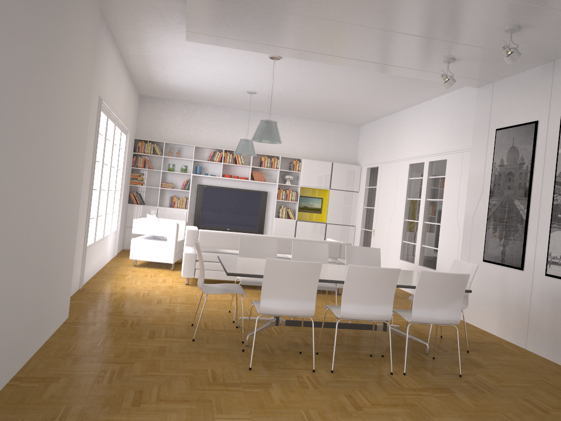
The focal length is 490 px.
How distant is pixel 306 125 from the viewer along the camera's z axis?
11930 millimetres

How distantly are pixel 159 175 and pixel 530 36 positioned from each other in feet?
27.1

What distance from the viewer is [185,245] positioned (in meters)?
7.28

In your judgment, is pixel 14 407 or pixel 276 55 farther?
pixel 276 55

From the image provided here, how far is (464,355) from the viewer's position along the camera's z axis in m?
5.04

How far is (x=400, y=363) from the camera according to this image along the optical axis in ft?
14.9

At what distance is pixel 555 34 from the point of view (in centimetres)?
482

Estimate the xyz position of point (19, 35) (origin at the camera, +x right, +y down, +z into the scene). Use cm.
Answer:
(-151, -95, 281)

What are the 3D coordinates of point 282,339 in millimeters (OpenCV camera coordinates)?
(25, 1417, 4946)

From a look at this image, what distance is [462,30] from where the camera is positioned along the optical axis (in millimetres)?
4964

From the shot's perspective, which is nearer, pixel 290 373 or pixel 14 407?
pixel 14 407

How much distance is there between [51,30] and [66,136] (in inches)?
39.1

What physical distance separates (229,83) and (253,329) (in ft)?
17.3

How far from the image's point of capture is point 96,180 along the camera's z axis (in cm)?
700

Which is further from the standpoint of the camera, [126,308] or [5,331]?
[126,308]

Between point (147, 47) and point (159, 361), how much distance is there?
5045 millimetres

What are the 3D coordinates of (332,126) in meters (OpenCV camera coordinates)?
(1.30, -1.82, 12.06)

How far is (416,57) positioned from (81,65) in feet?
12.6

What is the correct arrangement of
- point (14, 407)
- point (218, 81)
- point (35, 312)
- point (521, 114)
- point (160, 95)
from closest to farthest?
point (14, 407)
point (35, 312)
point (521, 114)
point (218, 81)
point (160, 95)

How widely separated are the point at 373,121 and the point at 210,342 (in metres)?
7.98

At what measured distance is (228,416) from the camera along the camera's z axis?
3.08 meters

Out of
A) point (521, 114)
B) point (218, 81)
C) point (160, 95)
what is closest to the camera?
point (521, 114)

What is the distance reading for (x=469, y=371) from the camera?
178 inches
